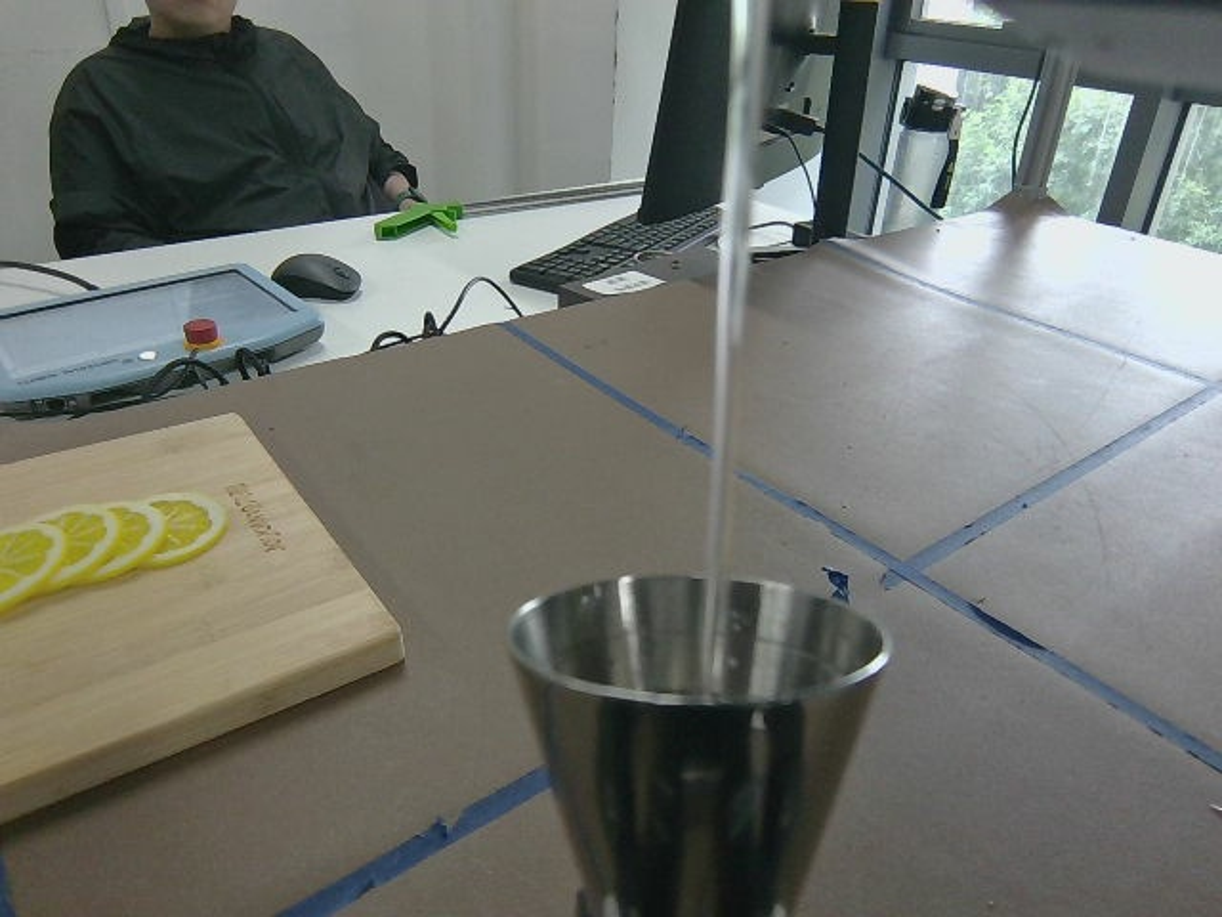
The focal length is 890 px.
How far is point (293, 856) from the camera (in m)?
0.303
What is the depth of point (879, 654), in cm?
18.6
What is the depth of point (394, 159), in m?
1.747
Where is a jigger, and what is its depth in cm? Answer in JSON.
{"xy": [694, 784], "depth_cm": 16.4}
